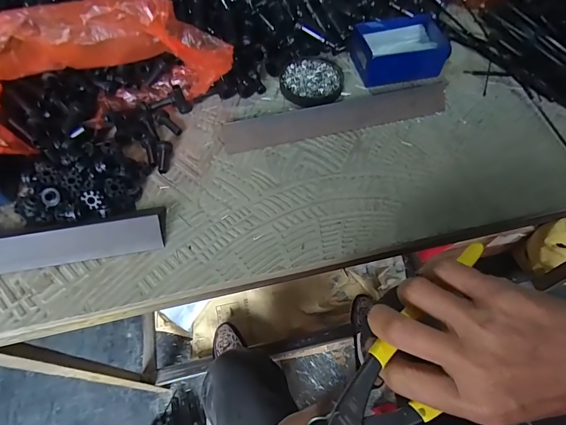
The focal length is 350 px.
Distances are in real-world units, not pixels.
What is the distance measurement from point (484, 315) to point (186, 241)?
10.69 inches

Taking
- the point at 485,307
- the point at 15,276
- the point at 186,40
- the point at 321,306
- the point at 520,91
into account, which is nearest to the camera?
the point at 485,307

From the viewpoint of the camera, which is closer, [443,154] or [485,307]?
[485,307]

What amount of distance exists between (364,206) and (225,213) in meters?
0.151

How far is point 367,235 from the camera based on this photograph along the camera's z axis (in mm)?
364

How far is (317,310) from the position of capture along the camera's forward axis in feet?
3.437

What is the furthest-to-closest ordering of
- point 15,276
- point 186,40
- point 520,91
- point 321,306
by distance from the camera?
point 321,306, point 520,91, point 186,40, point 15,276

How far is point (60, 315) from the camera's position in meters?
0.323

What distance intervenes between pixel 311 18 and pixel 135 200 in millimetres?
355

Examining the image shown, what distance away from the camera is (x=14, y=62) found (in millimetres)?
356

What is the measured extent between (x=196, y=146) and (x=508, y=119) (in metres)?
0.402

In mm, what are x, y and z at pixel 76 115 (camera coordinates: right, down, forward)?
(-237, -111, 403)

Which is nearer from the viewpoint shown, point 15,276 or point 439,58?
point 15,276

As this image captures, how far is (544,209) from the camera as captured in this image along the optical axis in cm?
37.2

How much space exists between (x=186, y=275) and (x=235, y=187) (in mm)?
112

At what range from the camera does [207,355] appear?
0.958m

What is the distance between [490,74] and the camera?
1.652 ft

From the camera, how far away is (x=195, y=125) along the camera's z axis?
449mm

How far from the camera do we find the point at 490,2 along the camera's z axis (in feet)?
1.876

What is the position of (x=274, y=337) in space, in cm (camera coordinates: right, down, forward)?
(-2.3, 35.2, 99.4)

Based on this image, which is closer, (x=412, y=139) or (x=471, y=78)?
(x=412, y=139)

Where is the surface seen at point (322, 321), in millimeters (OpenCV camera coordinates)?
(119, 326, 1053)

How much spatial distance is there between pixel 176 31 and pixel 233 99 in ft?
0.353
